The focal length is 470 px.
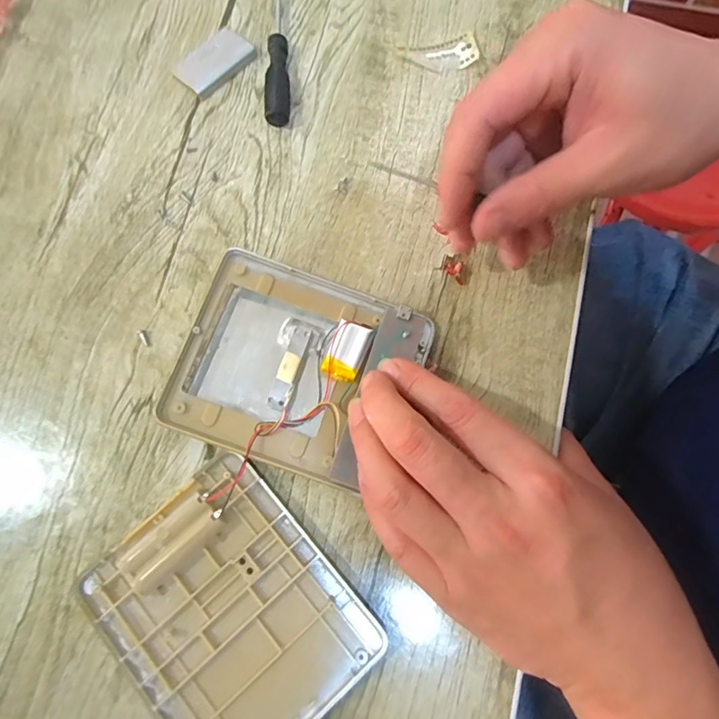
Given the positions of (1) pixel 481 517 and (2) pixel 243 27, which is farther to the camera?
(2) pixel 243 27

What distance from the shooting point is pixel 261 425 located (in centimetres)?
24.9

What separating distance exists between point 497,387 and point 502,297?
2.09 inches

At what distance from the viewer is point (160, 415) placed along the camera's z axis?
0.797ft

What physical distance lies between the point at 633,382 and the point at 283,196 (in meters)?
0.307

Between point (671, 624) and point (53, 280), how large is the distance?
35.7 cm

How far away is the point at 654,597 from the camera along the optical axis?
192 millimetres

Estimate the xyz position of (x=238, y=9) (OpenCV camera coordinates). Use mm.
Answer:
(-84, -243, 328)

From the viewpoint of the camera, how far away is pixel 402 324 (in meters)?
0.259

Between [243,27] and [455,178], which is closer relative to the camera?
[455,178]

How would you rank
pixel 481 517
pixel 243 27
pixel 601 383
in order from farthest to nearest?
pixel 601 383 > pixel 243 27 > pixel 481 517

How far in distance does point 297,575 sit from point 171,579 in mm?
63

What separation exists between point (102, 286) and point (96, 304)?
0.038ft

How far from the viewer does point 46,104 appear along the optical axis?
0.309 meters

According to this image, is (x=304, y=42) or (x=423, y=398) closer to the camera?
(x=423, y=398)

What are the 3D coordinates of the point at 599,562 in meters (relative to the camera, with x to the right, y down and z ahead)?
(0.096, 0.081, 0.189)

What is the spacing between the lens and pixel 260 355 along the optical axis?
0.872ft

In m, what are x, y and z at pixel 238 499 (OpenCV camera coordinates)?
(-0.063, 0.073, 0.245)

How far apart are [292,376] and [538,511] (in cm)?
13.6

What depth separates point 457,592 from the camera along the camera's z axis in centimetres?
20.5

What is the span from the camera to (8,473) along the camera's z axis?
0.255 m

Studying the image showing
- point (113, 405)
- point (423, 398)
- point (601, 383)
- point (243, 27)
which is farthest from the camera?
point (601, 383)

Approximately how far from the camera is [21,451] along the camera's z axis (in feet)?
0.842
